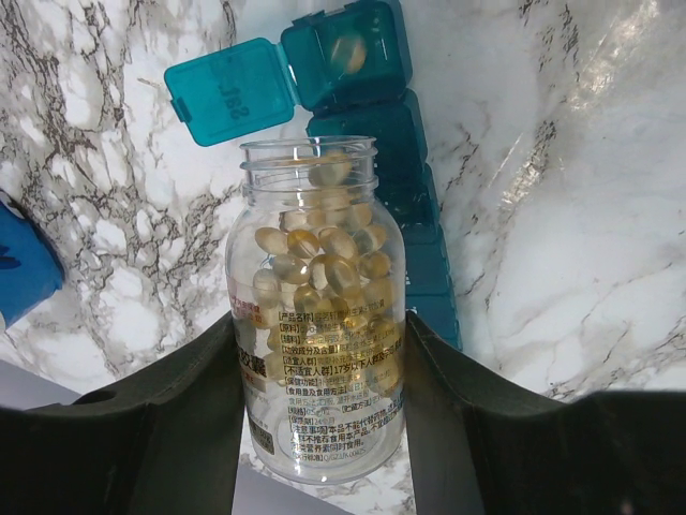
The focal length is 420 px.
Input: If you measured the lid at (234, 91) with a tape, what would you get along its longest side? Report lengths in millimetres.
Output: 41 millimeters
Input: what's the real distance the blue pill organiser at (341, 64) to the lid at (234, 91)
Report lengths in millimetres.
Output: 38 millimeters
